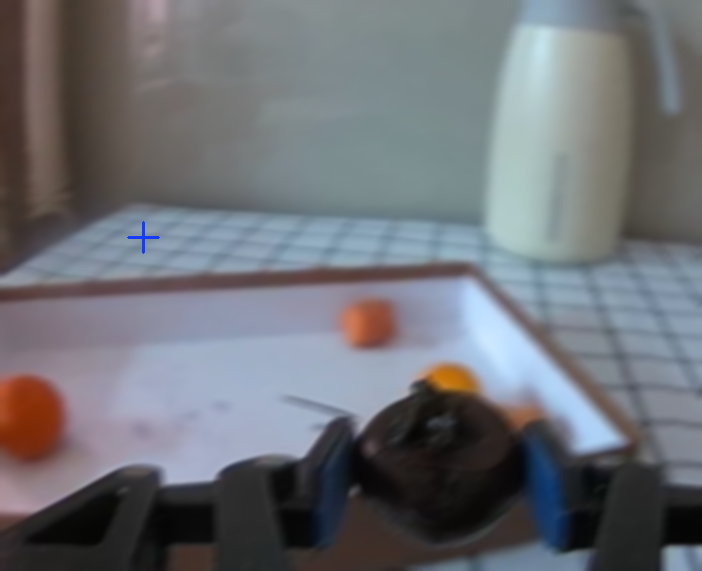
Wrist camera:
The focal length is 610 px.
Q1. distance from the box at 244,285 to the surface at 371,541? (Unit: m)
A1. Straight-line distance, the box at 244,285 to the surface at 371,541: 0.214 m.

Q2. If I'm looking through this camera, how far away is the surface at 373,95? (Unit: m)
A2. Relative to the camera, the surface at 373,95 sits at a depth of 0.641 m.

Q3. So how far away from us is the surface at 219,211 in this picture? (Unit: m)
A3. The depth of the surface at 219,211 is 0.724 m.

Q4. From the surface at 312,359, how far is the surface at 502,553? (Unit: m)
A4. Between the surface at 312,359 and the surface at 502,553, the distance is 0.181 m.

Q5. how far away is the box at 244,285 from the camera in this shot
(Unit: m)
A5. As far as I can tell, the box at 244,285 is 0.395 m from the camera.

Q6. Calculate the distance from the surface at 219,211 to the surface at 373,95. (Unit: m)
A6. The distance separating the surface at 219,211 and the surface at 373,95 is roughly 0.230 m.

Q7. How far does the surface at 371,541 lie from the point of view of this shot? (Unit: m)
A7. In camera coordinates, the surface at 371,541 has a depth of 0.219 m.

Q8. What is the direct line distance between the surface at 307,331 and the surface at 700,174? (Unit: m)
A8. Between the surface at 307,331 and the surface at 700,174, the distance is 0.476 m.

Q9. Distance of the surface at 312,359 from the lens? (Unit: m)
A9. The depth at the surface at 312,359 is 0.379 m.

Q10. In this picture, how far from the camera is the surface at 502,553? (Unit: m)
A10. The camera is separated from the surface at 502,553 by 0.232 m.

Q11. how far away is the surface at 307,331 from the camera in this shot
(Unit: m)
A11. The distance between the lens and the surface at 307,331 is 0.408 m.

